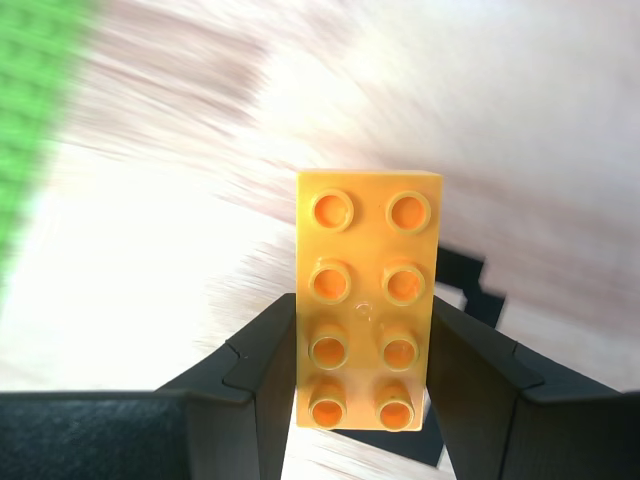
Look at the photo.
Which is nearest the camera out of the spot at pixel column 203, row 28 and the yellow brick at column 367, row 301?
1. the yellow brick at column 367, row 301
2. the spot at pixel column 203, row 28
1.
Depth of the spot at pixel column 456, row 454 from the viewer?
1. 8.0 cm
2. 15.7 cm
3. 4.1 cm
1.
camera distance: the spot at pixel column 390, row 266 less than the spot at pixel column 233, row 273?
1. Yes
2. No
1.
